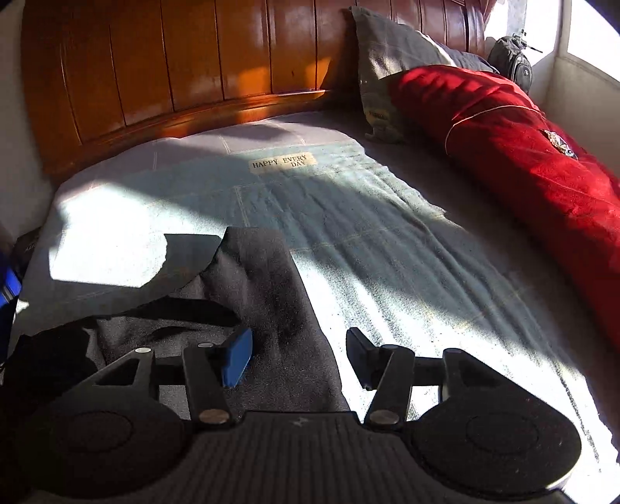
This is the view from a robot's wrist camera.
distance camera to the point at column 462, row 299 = 28.4cm
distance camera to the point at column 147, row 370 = 7.1cm
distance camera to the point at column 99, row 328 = 20.7cm
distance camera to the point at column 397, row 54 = 55.1cm
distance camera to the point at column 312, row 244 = 34.0cm
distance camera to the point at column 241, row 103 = 61.8cm
